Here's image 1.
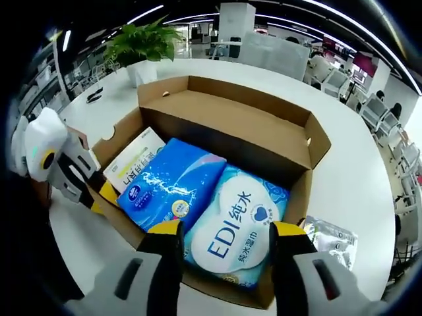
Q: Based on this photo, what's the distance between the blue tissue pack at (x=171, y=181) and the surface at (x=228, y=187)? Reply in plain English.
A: The blue tissue pack at (x=171, y=181) and the surface at (x=228, y=187) sit about 0.069 meters from each other.
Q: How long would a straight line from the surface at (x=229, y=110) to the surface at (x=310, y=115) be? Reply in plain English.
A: As the crow flies, the surface at (x=229, y=110) to the surface at (x=310, y=115) is 0.163 meters.
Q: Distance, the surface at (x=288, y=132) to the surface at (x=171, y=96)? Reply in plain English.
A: Measured point to point, the surface at (x=288, y=132) and the surface at (x=171, y=96) are 0.245 meters apart.
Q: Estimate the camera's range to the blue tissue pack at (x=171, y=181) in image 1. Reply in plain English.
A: From the look of it, the blue tissue pack at (x=171, y=181) in image 1 is 0.160 meters from the camera.
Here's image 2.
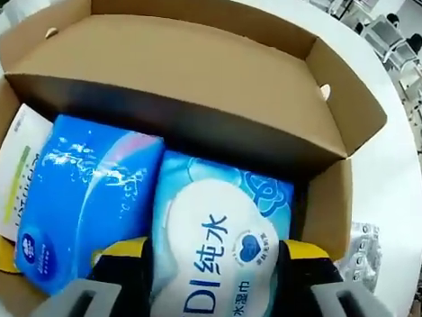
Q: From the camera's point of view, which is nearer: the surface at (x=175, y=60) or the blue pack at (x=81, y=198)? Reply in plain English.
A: Of the surface at (x=175, y=60) and the blue pack at (x=81, y=198), the one in front from the camera's view is the blue pack at (x=81, y=198).
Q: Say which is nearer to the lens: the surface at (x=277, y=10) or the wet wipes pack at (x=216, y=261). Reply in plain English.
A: Of the two, the surface at (x=277, y=10) and the wet wipes pack at (x=216, y=261), the one nearest the camera is the wet wipes pack at (x=216, y=261).
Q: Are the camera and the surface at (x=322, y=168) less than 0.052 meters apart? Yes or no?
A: No
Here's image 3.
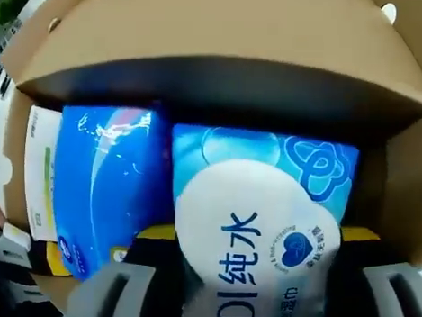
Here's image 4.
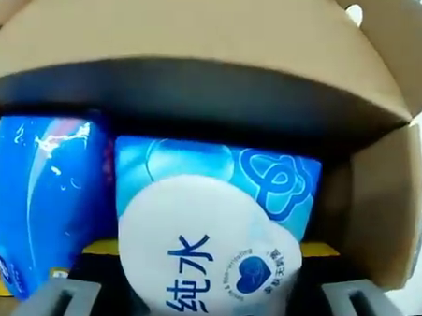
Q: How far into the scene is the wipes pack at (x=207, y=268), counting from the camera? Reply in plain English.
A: Seen from the camera, the wipes pack at (x=207, y=268) lies at a depth of 0.065 meters.
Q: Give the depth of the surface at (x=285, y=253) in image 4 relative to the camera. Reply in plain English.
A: The z-distance from the camera to the surface at (x=285, y=253) in image 4 is 0.070 meters.
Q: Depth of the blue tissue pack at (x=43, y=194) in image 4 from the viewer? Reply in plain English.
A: From the look of it, the blue tissue pack at (x=43, y=194) in image 4 is 0.066 meters from the camera.
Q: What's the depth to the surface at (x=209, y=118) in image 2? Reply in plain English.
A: Seen from the camera, the surface at (x=209, y=118) in image 2 lies at a depth of 0.099 meters.
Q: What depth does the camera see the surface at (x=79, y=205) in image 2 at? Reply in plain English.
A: Relative to the camera, the surface at (x=79, y=205) in image 2 sits at a depth of 0.092 meters.
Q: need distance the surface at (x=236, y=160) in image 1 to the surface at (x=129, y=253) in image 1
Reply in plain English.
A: The 3D distance between the surface at (x=236, y=160) in image 1 and the surface at (x=129, y=253) in image 1 comes to 0.160 meters.
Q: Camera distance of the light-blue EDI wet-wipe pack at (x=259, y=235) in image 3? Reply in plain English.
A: From the lens, the light-blue EDI wet-wipe pack at (x=259, y=235) in image 3 is about 0.067 meters away.
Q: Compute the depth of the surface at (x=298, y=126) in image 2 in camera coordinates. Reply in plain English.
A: The depth at the surface at (x=298, y=126) in image 2 is 0.102 meters.
